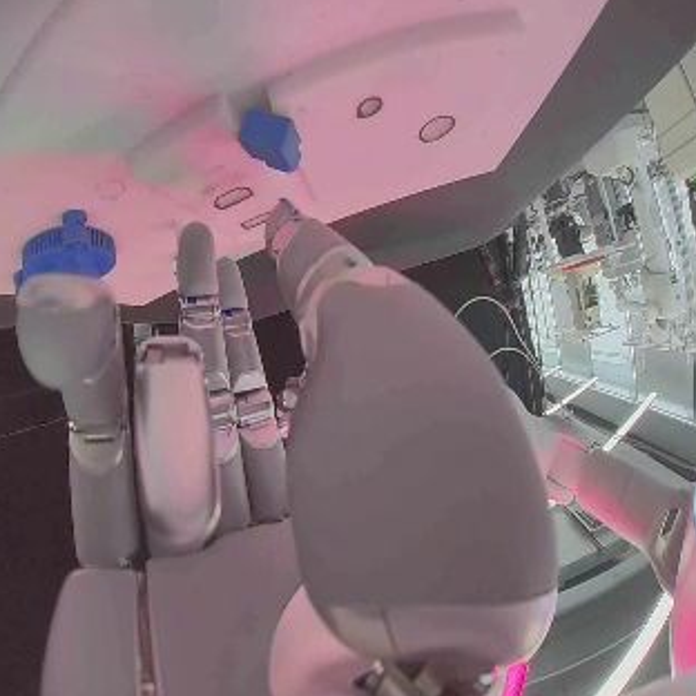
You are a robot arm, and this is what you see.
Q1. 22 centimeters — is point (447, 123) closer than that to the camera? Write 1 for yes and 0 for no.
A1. 1

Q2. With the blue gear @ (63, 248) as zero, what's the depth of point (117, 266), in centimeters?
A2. 7.0

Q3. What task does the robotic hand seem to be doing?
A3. Handling small plastic parts

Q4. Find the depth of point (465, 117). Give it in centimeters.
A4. 14.1

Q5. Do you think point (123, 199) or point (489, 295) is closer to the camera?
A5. point (123, 199)

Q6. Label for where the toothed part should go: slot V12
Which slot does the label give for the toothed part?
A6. Slot V12

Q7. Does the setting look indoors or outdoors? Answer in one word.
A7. Indoors

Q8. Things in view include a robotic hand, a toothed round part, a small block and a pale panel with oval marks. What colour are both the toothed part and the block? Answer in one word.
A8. Blue

